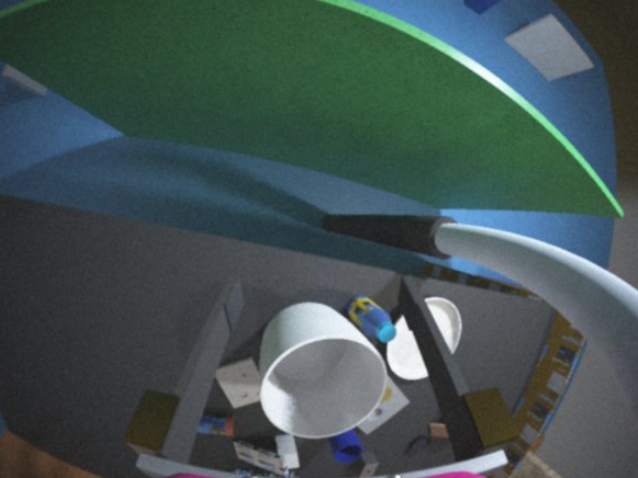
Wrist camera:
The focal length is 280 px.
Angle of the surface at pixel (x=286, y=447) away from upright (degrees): 0
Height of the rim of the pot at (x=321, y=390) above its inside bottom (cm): 15.8
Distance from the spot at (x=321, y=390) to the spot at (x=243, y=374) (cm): 15.4
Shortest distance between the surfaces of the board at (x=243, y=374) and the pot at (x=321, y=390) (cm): 2.0
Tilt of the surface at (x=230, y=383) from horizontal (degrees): 0
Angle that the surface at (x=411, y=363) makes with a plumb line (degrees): 89
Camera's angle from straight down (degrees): 14
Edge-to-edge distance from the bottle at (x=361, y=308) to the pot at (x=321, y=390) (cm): 0.7
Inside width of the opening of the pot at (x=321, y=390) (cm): 17.8
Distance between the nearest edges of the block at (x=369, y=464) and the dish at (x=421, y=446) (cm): 11.4
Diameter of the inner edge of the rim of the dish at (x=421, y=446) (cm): 6.9
